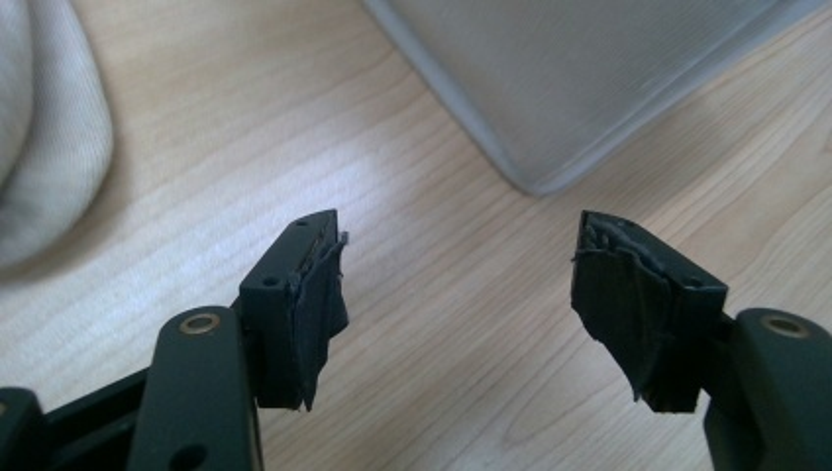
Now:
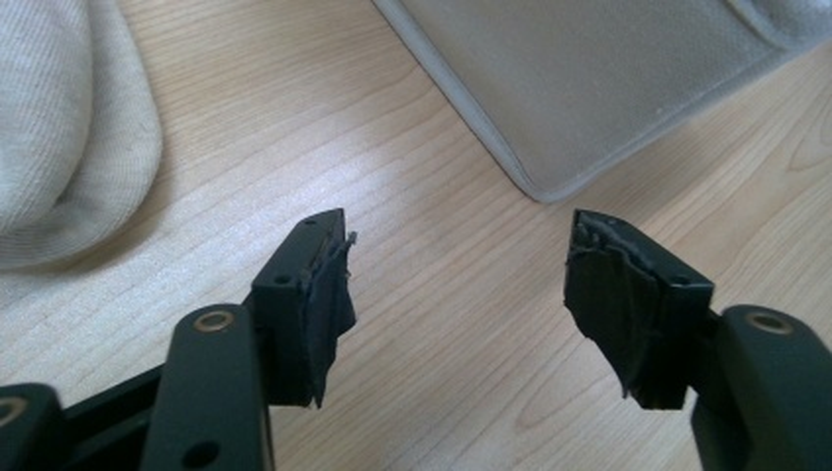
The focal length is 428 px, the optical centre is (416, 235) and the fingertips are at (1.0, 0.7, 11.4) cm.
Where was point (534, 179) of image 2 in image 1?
[522, 169]
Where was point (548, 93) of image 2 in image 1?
[524, 71]
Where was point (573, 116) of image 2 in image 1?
[553, 97]
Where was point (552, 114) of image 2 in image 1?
[531, 96]
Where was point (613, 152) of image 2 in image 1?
[601, 135]
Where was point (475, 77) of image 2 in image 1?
[452, 58]
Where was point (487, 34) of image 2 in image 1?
[456, 9]
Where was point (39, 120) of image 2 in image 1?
out of view
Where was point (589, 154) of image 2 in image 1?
[576, 138]
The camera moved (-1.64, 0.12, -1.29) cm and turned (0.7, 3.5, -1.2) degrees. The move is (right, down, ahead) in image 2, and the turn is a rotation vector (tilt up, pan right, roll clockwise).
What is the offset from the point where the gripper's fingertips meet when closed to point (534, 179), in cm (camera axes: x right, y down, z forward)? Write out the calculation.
In image 1: (522, 169)
Lens distortion: small
Without the rotation = (522, 169) rotated by (-0.7, -3.5, 1.2) degrees = (496, 177)
Disparity in x = 496 - 534 = -38 px
Pixels from centre = 496 - 416 = 80 px
Depth = (focal length * move right - pixels from centre * move ahead) / disparity = (428 * (-1.64) - 80 * (-1.29)) / (-38) = (-701.92 - (-103.2)) / (-38) = -598.72 / (-38) = 15.8 cm
Right of the camera = (x - centre x) * depth / focal length = (534 - 416) * 15.8 / 428 = 4.4 cm
Down from the camera = (y - centre y) * depth / focal length = (179 - 235) * 15.8 / 428 = -2.1 cm
Offset = (right, down, depth) - fingertips = (4.4, -2.1, 15.8) - (1.0, 0.7, 11.4) = (3.4, -2.8, 4.4) cm
Between the fingers? no
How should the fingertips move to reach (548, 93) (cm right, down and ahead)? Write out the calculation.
In image 1: (524, 71)
Lens distortion: small
Without the rotation = (524, 71) rotated by (-0.7, -3.5, 1.2) degrees = (499, 81)
Disparity in x = 499 - 548 = -49 px
Pixels from centre = 499 - 416 = 83 px
Depth = (focal length * move right - pixels from centre * move ahead) / disparity = (428 * (-1.64) - 83 * (-1.29)) / (-49) = (-701.92 - (-107.07)) / (-49) = -594.85 / (-49) = 12.1 cm
Right of the camera = (x - centre x) * depth / focal length = (548 - 416) * 12.1 / 428 = 3.7 cm
Down from the camera = (y - centre y) * depth / focal length = (93 - 235) * 12.1 / 428 = -4.0 cm
Offset = (right, down, depth) - fingertips = (3.7, -4.0, 12.1) - (1.0, 0.7, 11.4) = (2.7, -4.7, 0.7) cm
Between the fingers? no
